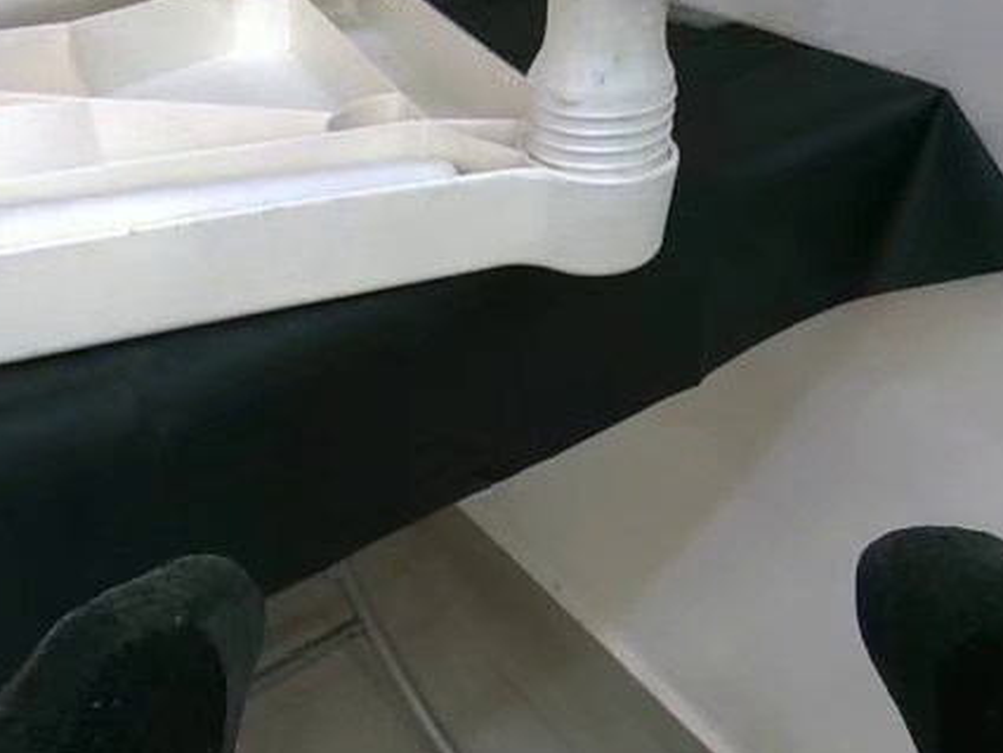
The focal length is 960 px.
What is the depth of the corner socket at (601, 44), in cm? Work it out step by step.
Physical size ≈ 4.0 cm
Endpoints: (545, 42), (667, 47)
Apparent size = √((667 − 545)² + (47 − 42)²) = 122 px
Distance from the camera = focal length × physical size ÷ apparent size = 960 × 4.0 ÷ 122 = 31.5 cm
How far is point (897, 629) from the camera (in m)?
0.09
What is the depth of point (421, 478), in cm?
37.0
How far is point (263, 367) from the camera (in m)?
0.30
